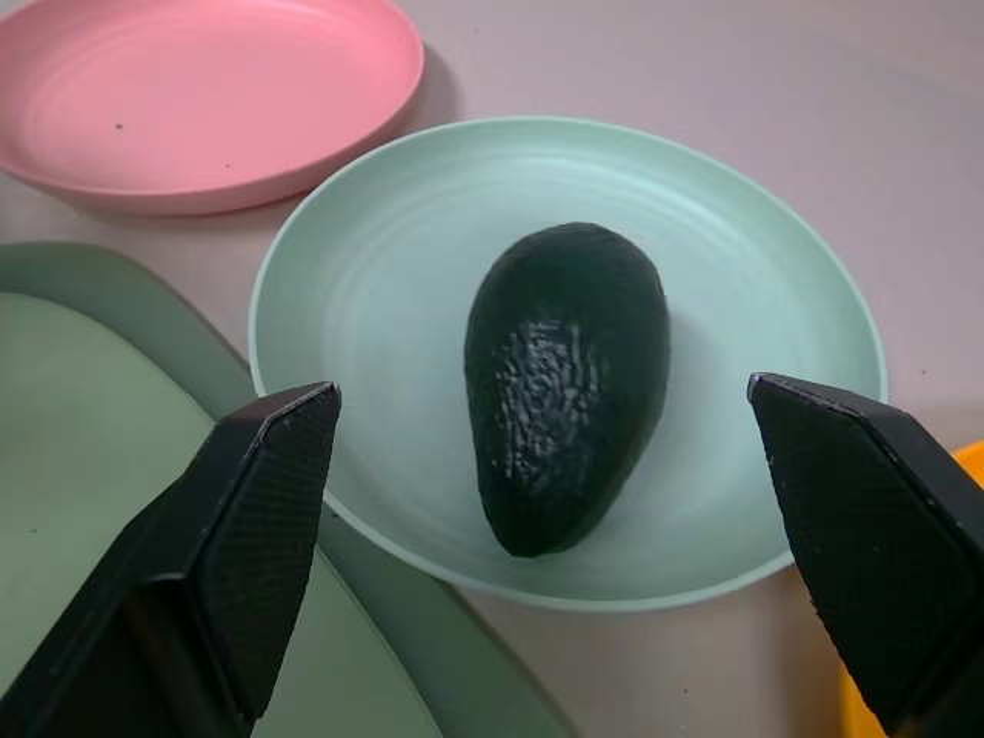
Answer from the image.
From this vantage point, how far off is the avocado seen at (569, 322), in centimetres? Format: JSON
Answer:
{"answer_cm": 15.2}
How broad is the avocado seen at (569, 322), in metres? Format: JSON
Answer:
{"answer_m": 0.051}
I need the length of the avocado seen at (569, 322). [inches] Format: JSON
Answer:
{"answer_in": 3.5}
